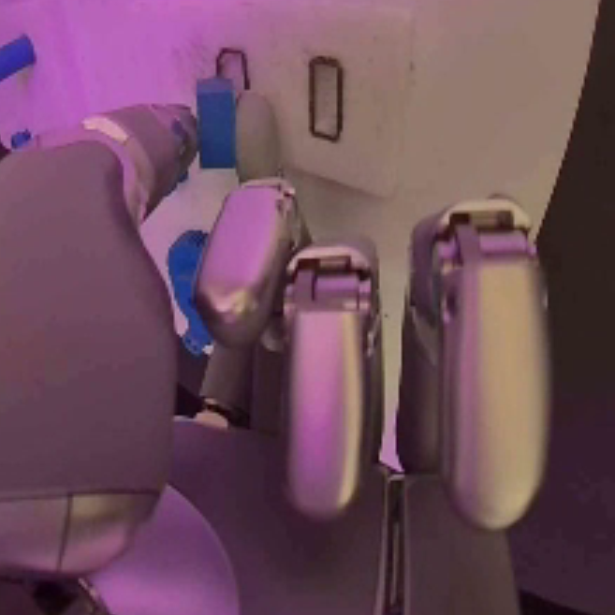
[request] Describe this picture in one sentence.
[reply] A grey robotic hand reaches over a pale surface with blue objects and a board with dark-outlined slots, under purplish light.
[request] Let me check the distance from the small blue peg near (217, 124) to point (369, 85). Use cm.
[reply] 5
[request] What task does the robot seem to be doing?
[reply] It seems to be fitting a blue block into a slot in a pale board.
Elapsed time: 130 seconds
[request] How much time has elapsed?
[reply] 130 seconds have elapsed.
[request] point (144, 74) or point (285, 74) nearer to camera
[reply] point (285, 74)
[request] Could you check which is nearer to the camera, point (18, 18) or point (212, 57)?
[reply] point (212, 57)
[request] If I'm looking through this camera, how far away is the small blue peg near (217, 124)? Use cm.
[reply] 13
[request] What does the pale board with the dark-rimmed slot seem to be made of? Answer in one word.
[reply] Plastic
